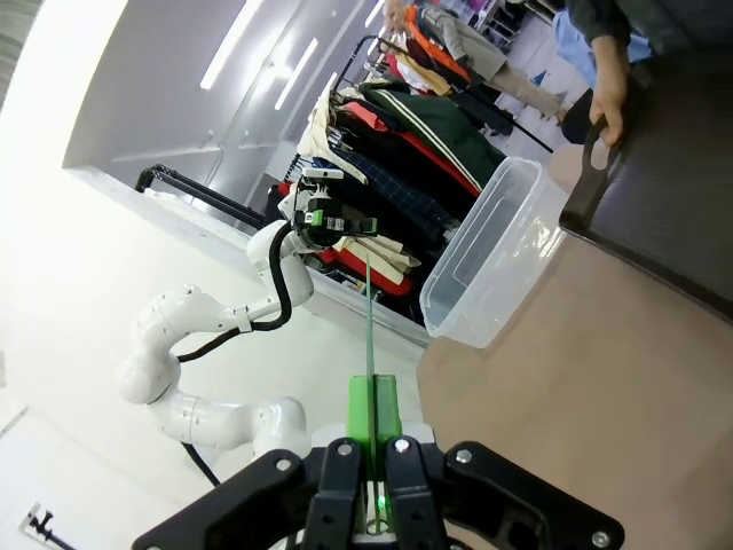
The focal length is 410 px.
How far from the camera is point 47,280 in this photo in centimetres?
190.2

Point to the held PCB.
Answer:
[369,334]

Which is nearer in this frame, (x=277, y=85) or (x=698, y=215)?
(x=698, y=215)

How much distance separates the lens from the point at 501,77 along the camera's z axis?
109.58 inches

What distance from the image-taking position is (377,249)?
1.95 m

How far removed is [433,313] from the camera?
2.468 feet

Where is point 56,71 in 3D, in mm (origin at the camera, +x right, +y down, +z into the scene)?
(-1614, -1112, 1496)

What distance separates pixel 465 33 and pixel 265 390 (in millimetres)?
2797

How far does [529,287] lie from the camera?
0.63 metres

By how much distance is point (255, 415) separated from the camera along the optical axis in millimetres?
835

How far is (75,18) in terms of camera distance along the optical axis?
4.560 feet

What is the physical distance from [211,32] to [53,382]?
2634 mm

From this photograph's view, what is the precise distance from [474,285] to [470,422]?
0.21 m

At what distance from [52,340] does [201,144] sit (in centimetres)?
221.6

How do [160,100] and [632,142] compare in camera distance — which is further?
[160,100]

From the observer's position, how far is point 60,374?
2.12 metres

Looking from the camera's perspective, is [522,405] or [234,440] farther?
[234,440]

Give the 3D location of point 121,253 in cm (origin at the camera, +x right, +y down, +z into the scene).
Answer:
(-123.6, -16.0, 183.2)
